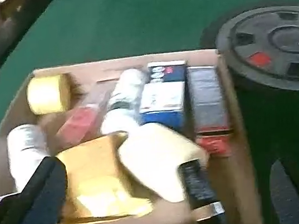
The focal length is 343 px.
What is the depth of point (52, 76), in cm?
32.8
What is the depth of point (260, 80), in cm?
34.6
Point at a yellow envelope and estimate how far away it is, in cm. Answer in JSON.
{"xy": [97, 188], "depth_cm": 22.4}
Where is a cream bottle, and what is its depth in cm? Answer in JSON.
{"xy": [160, 163], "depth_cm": 24.2}
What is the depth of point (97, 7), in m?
0.537
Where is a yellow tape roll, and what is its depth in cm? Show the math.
Position in the image: (50, 92)
Opposite edges: (46, 76), (51, 113)
Span in pixels = sqrt((51 - 46)^2 + (113 - 76)^2) = 37 px
Real span ≈ 3.7 cm
Distance = focal length * real span / span in pixels = 343 * 3.7 / 37 = 34.3 cm
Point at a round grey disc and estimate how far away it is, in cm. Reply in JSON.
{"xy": [292, 54], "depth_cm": 37.4}
